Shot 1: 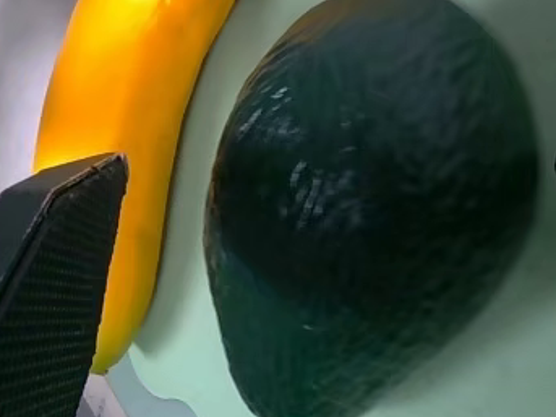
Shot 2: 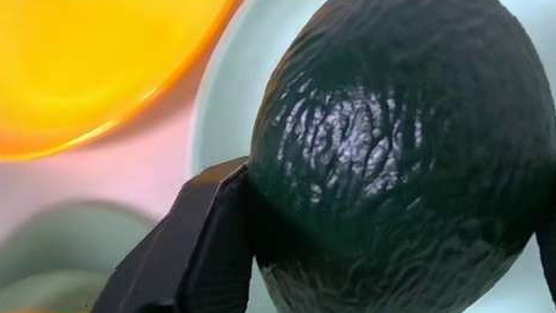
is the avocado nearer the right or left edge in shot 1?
right
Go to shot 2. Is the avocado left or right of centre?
right
